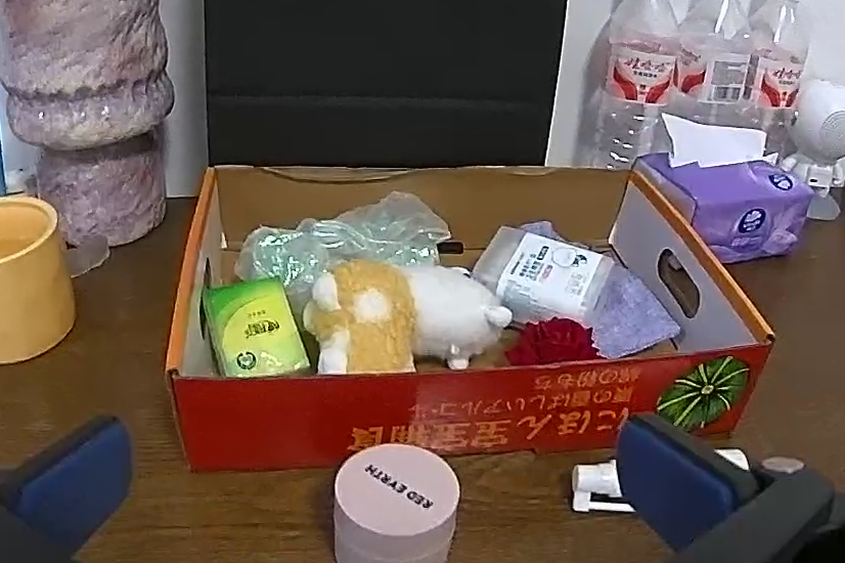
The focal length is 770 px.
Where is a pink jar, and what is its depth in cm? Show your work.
Position in the image: (396, 515)
Endpoints: (332, 522), (455, 522)
Size in the image = 455 − 332 = 123 px
True size ≈ 5.3 cm
Distance = focal length × true size ÷ size in the image = 770 × 5.3 ÷ 123 = 33.2 cm
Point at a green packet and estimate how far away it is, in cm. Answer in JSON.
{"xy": [255, 330], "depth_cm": 45.1}
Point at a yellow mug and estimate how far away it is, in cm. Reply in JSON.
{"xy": [0, 279], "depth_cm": 43.1}
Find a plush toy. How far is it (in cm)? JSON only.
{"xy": [404, 315], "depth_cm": 43.0}
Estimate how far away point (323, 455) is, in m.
0.392
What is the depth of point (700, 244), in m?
0.479
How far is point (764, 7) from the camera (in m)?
0.635
